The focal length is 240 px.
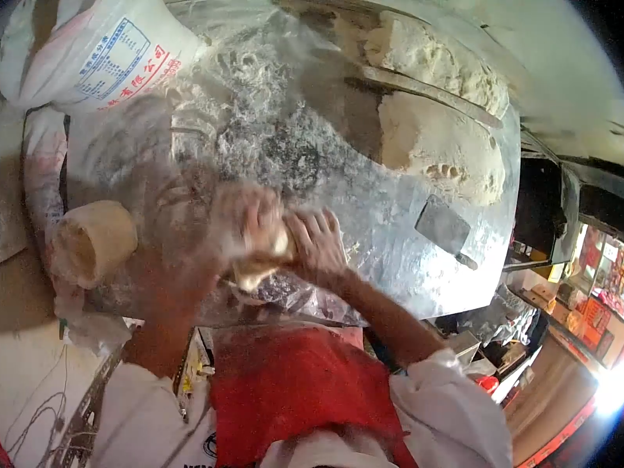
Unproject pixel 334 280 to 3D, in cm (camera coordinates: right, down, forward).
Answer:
(4.0, 7.9, 40.6)

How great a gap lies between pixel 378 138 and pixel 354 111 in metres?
0.078

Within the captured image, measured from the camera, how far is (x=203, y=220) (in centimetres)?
44.1

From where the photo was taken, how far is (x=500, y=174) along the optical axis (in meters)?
0.459

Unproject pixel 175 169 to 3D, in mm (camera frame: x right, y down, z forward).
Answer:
(-266, -129, 405)

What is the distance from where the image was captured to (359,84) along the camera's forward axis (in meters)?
0.436

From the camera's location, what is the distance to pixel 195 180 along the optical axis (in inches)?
16.55

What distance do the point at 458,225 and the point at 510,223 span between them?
1.071 feet

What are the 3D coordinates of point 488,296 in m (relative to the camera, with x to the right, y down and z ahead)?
(0.682, 0.229, 0.706)

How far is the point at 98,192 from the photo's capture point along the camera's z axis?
0.338 m

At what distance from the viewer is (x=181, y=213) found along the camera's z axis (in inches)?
16.97

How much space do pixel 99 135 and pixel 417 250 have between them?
0.809 m

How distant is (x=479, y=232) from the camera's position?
2.005ft

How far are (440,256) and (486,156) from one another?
0.292 metres

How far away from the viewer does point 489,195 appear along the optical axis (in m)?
0.479

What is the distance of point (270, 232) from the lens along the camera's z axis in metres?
0.382

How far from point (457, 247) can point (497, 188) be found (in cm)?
20.2
